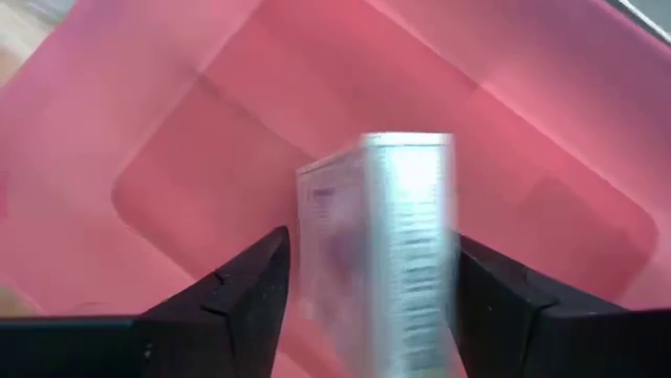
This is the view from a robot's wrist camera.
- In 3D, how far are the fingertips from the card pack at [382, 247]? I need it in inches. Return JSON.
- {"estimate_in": 1.1}
